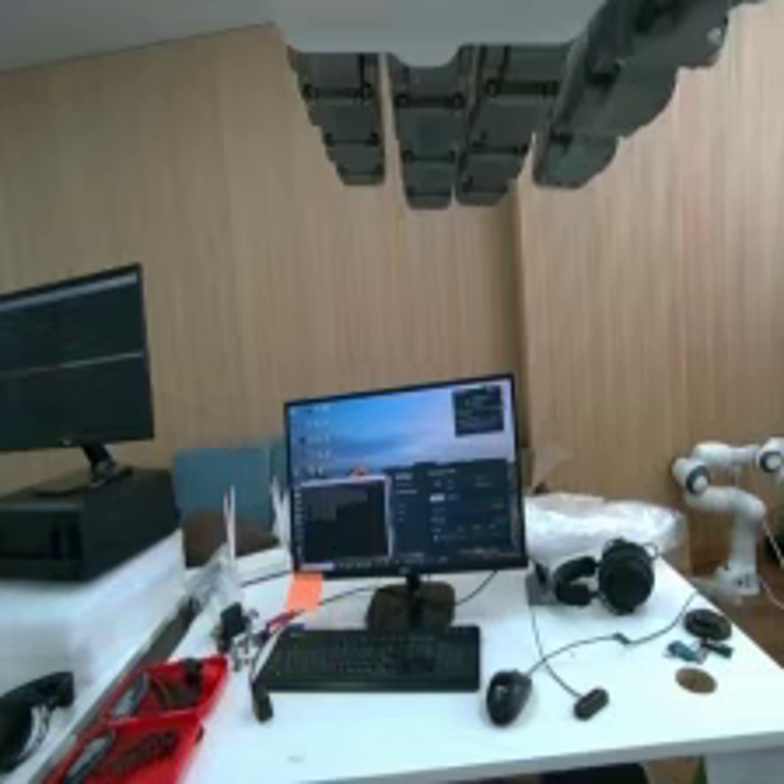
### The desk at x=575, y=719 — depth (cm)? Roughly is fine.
Roughly 77 cm from the viewpoint.

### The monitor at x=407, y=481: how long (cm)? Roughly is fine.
Roughly 53 cm at its longest.

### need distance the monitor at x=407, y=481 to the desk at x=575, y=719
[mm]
They're about 485 mm apart.

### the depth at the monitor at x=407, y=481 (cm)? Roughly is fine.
Roughly 109 cm from the viewpoint.

